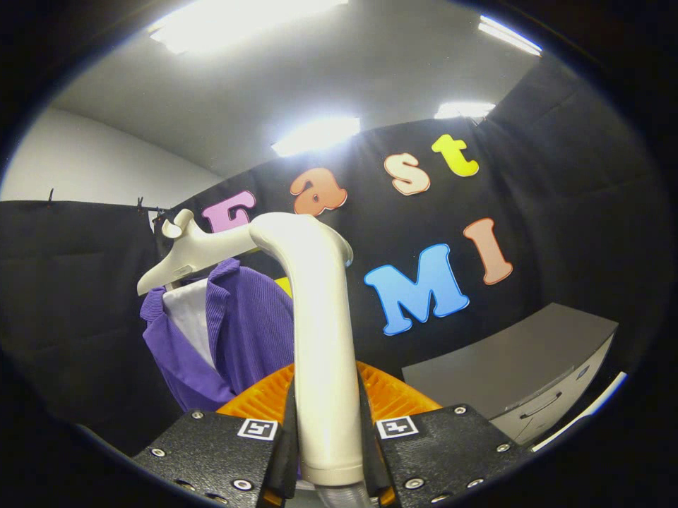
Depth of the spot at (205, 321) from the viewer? It's 31.5 centimetres away.
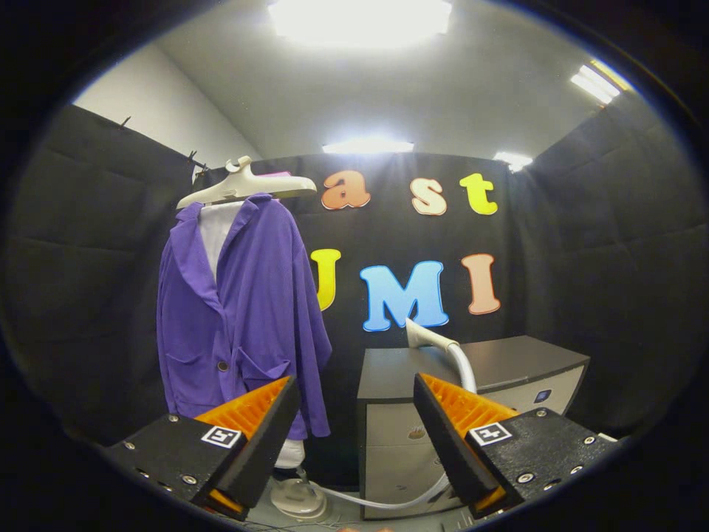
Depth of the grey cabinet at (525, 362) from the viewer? It's 38.1 centimetres away.
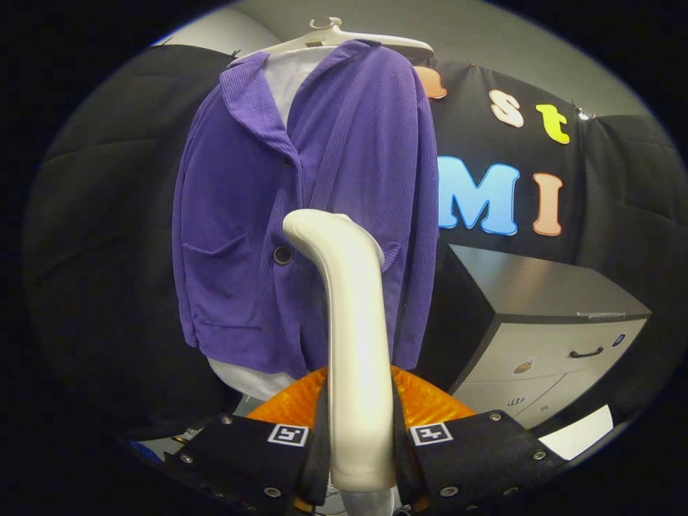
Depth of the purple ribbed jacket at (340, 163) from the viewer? It's 23.6 centimetres away.
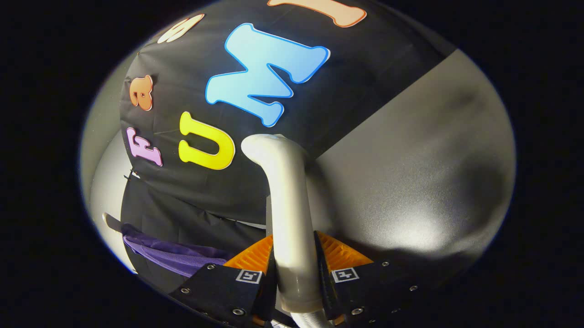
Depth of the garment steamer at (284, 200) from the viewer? It's 11.7 centimetres away.
